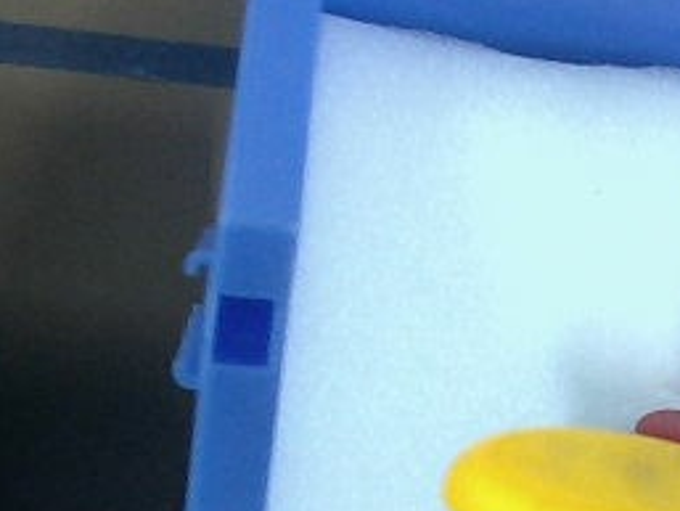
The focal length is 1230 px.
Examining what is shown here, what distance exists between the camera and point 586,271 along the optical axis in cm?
29.5

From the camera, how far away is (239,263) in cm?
18.0

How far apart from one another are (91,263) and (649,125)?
0.141 metres

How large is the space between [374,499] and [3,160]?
122 mm

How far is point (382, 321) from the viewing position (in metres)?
0.292

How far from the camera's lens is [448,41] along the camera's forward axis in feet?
0.946

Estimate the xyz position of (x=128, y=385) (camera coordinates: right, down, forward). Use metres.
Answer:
(-0.053, 0.033, 0.318)

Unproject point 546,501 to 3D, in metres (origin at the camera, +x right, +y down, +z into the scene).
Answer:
(0.024, 0.029, 0.142)

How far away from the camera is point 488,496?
14.7 cm

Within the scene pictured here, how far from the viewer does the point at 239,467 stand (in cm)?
18.2

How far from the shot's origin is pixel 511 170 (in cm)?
29.2

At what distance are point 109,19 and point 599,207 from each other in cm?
12.7

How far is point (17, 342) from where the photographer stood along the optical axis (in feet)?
1.033

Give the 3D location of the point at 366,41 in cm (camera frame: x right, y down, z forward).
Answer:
(0.6, -4.8, 28.6)

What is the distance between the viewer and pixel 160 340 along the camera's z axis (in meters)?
0.318

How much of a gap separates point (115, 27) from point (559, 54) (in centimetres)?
10.8

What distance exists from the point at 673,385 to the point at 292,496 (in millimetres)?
98
